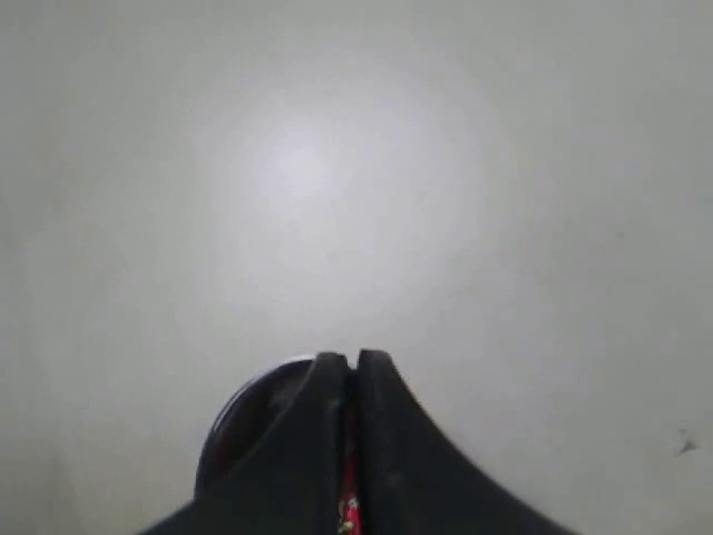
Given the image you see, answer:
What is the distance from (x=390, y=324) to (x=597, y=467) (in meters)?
0.096

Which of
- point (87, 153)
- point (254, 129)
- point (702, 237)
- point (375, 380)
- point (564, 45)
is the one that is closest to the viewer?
point (375, 380)

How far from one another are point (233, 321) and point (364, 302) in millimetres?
66

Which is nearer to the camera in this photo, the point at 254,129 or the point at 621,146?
the point at 621,146

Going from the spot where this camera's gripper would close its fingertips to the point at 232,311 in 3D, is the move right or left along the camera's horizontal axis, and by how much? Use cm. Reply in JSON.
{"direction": "left", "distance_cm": 5.9}

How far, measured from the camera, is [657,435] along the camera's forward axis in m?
0.204

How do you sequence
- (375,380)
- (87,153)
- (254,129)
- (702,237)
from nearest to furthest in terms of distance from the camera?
1. (375,380)
2. (702,237)
3. (254,129)
4. (87,153)

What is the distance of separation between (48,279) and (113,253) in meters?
0.040

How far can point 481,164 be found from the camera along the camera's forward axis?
266 mm

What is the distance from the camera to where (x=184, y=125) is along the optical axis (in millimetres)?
328

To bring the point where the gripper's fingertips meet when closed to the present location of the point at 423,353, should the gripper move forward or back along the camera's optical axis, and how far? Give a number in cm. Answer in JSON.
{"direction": "forward", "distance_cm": 11.7}

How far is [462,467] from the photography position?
74mm

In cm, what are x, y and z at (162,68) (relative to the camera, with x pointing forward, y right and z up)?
(35.3, -12.3, 11.2)

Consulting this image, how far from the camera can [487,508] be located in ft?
0.209

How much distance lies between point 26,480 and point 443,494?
0.268 meters

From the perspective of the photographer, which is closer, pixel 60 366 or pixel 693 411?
pixel 693 411

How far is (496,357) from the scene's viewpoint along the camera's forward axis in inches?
8.99

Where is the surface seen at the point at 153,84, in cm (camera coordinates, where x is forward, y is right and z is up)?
(34.9, -12.7, 10.1)

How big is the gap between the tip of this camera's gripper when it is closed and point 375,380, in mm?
22

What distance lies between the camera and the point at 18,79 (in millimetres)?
388

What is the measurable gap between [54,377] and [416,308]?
0.187m

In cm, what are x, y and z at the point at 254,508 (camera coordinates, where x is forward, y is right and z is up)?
(6.3, -1.1, -3.0)

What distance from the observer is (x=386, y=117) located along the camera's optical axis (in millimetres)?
291

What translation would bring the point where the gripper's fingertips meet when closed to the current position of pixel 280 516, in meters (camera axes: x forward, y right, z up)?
(-0.059, -0.008, 0.002)

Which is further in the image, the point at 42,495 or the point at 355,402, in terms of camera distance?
the point at 42,495

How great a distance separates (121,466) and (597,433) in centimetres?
20.4

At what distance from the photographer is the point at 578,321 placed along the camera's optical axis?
0.226 m
